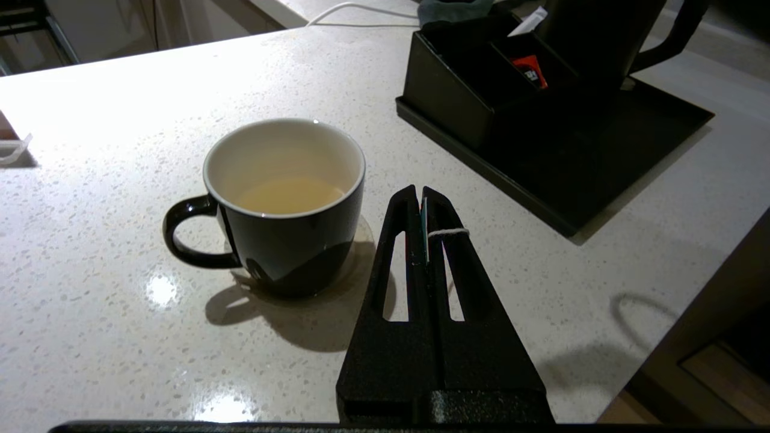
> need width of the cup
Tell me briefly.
Something like 3.6 inches.
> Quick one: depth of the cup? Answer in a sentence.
That's 10.2 inches.
